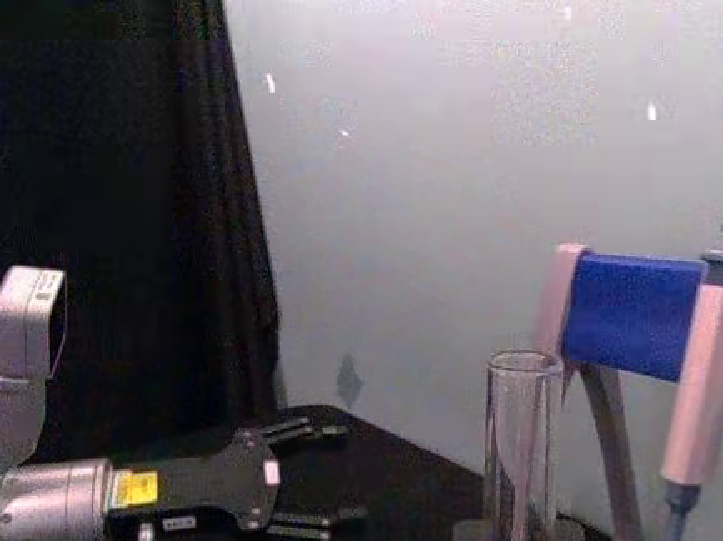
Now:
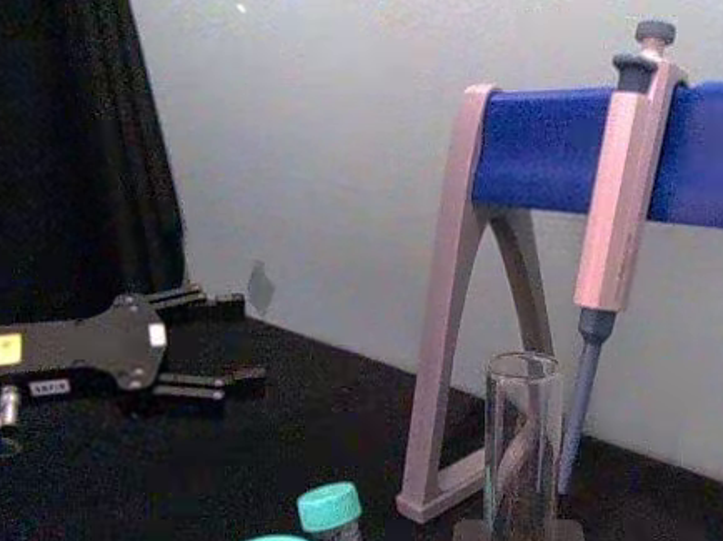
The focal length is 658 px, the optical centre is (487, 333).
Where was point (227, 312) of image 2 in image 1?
[331, 442]
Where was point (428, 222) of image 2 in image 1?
[514, 341]
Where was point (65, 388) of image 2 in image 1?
[192, 524]
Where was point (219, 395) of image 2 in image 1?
[325, 536]
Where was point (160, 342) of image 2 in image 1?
[274, 480]
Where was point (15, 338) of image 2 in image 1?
[152, 477]
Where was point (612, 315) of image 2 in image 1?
[697, 489]
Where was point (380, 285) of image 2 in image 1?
[465, 394]
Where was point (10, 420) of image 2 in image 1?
out of view
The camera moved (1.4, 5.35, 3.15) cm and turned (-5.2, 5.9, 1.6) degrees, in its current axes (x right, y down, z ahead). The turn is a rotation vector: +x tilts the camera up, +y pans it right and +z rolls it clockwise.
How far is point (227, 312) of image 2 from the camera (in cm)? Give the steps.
Match in image 1: (331, 442)
Lens distortion: small
Corrected for the turn = (331, 442) rotated by (5.2, -5.9, -1.6) degrees = (262, 389)
Disparity in y = 389 - 312 = 77 px
Pixels from centre = 389 - 333 = 56 px
Depth = (focal length * move down - pixels from centre * move ahead) / disparity = (658 * 5.35 - 56 * 3.15) / 77 = (3520.3 - 176.4) / 77 = 3343.9 / 77 = 43.4 cm
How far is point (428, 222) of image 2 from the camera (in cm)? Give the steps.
Match in image 1: (514, 341)
Lens distortion: small
Corrected for the turn = (514, 341) rotated by (5.2, -5.9, -1.6) degrees = (445, 281)
Disparity in y = 281 - 222 = 59 px
Pixels from centre = 281 - 333 = -52 px
Depth = (focal length * move down - pixels from centre * move ahead) / disparity = (658 * 5.35 - (-52) * 3.15) / 59 = (3520.3 - (-163.8)) / 59 = 3684.1 / 59 = 62.4 cm
